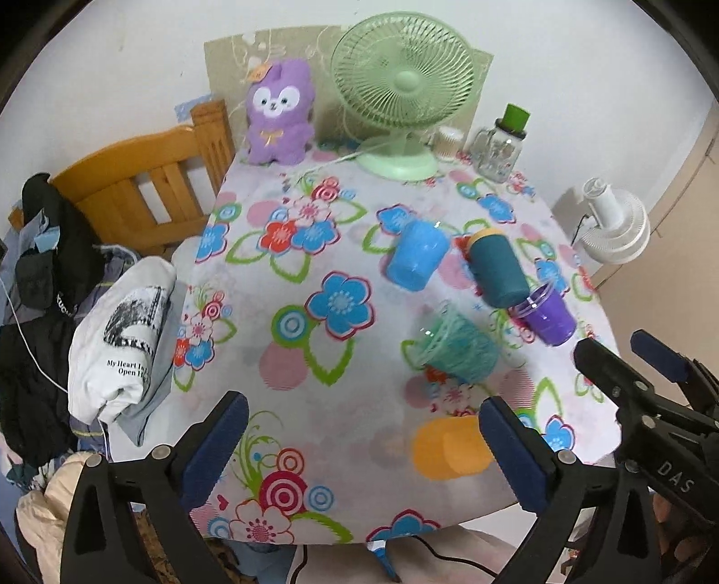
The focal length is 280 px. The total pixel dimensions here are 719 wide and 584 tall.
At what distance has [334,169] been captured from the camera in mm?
506

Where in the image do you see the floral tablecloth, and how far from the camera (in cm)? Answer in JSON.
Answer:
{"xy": [313, 360], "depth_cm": 30.3}

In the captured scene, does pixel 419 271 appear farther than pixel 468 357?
Yes

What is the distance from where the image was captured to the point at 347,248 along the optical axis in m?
0.39

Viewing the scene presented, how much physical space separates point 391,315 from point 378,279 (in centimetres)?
5.5

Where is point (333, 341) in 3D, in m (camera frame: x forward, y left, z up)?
(0.318, 0.031, -0.058)

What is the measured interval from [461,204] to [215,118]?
1.699 ft

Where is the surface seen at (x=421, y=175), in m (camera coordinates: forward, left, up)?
(0.507, -0.121, 0.232)

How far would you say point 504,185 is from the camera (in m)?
0.55

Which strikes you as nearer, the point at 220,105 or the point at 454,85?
the point at 454,85

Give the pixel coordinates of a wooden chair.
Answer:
(129, 162)

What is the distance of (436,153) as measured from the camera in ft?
1.85

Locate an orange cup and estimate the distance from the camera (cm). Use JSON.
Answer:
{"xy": [451, 445], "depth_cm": 19.2}

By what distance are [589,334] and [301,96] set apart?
0.66 metres

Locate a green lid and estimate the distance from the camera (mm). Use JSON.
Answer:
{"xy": [516, 118], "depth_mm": 415}

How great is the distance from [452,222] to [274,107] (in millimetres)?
387

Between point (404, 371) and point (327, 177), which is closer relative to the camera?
point (404, 371)

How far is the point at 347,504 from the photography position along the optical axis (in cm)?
21.9

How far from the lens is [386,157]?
505 mm

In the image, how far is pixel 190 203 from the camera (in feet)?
2.01

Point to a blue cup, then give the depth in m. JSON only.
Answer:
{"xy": [415, 258], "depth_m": 0.326}

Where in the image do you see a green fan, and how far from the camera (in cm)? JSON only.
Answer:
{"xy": [401, 93], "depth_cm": 31.8}

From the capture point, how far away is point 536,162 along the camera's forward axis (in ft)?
2.08
